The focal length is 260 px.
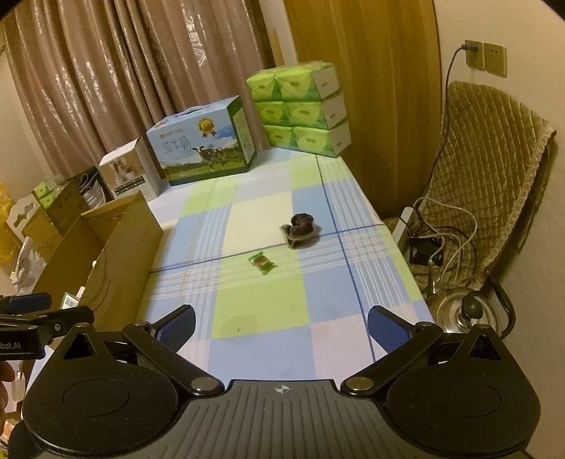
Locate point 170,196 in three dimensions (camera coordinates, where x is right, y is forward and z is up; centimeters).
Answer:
(-34.0, 74.7, 14.6)

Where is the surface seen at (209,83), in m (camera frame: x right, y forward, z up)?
(-0.423, 1.297, 0.937)

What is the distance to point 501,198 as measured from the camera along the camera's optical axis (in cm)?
50.9

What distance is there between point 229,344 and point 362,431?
0.348 m

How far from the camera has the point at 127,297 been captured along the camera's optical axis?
41.8 cm

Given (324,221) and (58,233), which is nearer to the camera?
(324,221)

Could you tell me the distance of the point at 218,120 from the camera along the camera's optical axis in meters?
0.628

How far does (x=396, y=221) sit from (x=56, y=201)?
164.5 cm

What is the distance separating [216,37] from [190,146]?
102.7cm

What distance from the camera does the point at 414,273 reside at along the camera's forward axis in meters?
0.741

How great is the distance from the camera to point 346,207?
0.525 meters

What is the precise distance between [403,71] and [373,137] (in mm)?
268

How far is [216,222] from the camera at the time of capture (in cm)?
59.0

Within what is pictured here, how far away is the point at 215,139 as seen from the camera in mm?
668

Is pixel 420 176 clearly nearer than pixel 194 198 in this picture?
No

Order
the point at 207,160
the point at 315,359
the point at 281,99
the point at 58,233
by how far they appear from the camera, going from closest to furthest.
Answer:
the point at 315,359, the point at 281,99, the point at 207,160, the point at 58,233

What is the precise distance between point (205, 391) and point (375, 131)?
921mm

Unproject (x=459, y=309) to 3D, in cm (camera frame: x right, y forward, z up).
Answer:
(36.4, 43.9, -13.3)

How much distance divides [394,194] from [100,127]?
5.864 feet

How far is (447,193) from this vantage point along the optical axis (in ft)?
2.543

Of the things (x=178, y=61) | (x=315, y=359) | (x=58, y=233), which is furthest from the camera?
(x=178, y=61)

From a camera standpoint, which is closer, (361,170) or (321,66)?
(321,66)

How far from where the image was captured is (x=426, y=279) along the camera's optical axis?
700 millimetres
